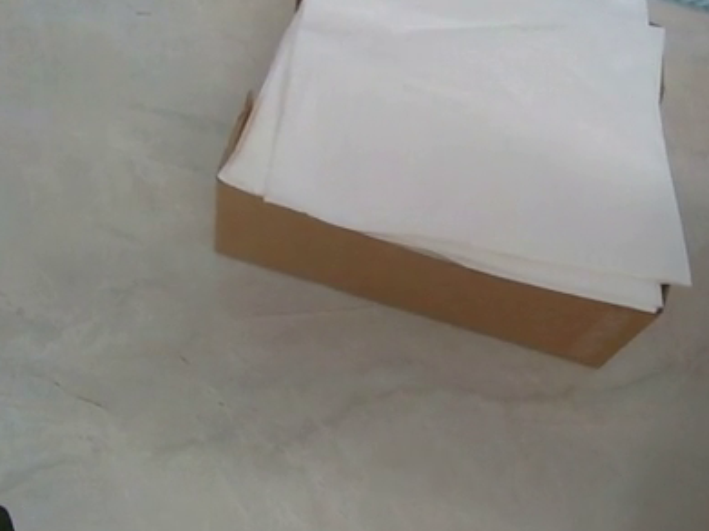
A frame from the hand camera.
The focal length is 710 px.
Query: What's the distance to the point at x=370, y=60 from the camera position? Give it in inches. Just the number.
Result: 14.1
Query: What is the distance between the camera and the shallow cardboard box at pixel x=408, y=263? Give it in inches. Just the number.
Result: 12.6
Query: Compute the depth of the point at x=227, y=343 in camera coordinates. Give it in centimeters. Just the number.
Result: 33.1
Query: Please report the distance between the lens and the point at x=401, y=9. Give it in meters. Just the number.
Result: 0.383
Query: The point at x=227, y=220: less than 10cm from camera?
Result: no
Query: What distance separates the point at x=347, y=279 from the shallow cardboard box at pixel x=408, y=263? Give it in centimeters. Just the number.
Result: 3.8
